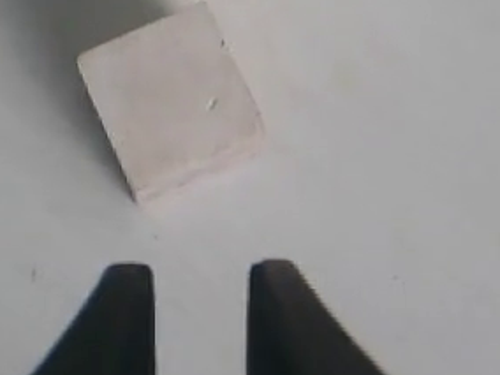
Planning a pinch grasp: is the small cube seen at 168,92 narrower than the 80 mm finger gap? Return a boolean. true
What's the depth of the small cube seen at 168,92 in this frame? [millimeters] 225 mm
